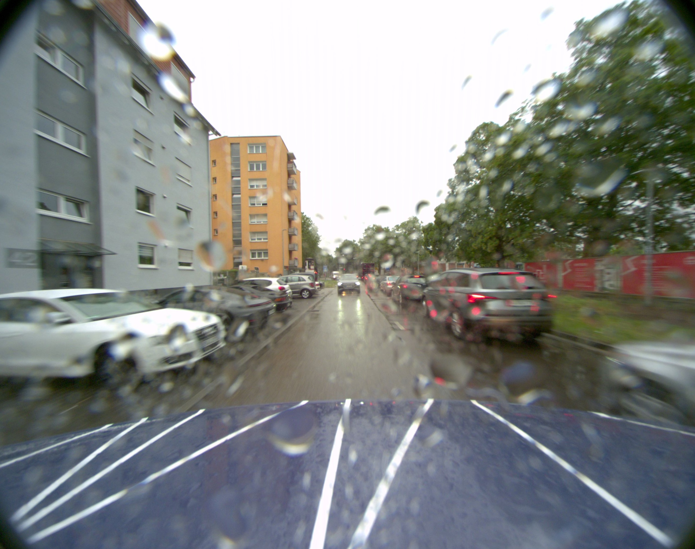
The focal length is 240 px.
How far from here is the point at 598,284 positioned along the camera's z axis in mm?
10158

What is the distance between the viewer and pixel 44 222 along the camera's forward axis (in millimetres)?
8559

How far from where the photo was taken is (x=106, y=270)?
10.4 metres

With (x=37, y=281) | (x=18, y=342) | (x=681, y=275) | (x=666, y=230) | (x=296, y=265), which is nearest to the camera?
(x=18, y=342)

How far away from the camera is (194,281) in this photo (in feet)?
53.1

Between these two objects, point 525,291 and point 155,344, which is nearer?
point 155,344

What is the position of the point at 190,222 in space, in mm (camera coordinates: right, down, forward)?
(-10354, -3580, 15985)

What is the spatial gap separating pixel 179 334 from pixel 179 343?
0.85 ft

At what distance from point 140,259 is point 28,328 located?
438 inches

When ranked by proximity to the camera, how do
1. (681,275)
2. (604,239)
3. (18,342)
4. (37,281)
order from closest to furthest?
(18,342) < (681,275) < (37,281) < (604,239)

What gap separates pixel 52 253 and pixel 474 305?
1343cm

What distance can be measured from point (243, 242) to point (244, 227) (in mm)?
2319

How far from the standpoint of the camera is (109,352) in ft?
10.9

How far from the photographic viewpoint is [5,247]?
738cm

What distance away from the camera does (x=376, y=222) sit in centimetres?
7080

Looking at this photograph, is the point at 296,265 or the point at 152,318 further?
the point at 296,265

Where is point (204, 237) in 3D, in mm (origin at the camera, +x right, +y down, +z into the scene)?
(-10258, -2815, 17337)

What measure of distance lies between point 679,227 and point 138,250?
26062mm

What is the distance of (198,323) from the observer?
187 inches

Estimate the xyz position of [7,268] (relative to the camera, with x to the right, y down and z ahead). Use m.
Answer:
(-10.38, -0.25, 7.41)

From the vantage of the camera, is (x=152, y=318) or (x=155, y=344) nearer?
(x=155, y=344)

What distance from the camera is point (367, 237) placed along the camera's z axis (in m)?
70.5

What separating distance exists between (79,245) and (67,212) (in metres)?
1.90
